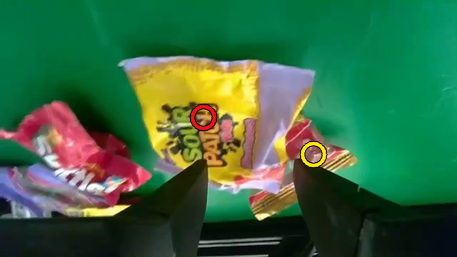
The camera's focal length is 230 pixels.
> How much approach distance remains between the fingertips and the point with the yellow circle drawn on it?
Approximately 1.3 cm.
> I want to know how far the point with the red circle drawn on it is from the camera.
Approximately 10.1 cm.
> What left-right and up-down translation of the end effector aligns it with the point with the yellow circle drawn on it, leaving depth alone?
Right by 3.2 cm and up by 0.1 cm.
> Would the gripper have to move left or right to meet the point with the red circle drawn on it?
Left.
